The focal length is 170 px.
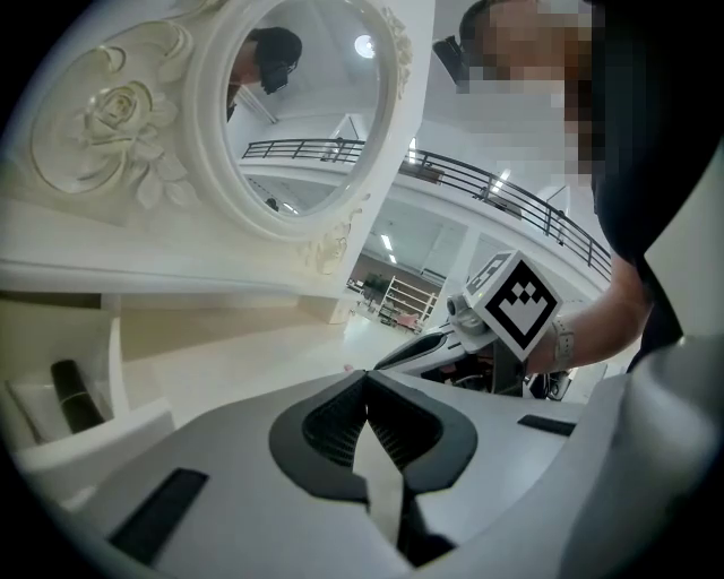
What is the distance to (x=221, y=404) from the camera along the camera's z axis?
0.10 meters

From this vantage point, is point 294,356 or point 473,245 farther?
point 473,245

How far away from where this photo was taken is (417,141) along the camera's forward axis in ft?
9.34

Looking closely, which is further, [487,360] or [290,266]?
[290,266]

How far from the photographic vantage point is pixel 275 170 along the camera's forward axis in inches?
139.67

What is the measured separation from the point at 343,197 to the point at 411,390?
49.0 centimetres

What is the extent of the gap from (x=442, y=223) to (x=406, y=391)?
10.578 ft

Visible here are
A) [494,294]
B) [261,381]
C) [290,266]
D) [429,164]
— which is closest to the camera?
[494,294]

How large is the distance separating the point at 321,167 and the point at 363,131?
4.513 feet

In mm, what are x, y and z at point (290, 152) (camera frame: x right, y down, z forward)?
(-2003, -3782, 3760)

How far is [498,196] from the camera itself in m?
2.30

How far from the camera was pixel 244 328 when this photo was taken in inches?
9.04

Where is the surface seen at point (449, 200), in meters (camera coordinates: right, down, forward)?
(1.384, -1.414, 2.386)

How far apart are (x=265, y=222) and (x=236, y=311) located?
0.16 m

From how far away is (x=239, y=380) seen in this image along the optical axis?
138 mm

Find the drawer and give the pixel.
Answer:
(84, 424)

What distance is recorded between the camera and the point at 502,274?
110 mm

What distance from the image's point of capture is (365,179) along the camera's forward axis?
46.8 centimetres
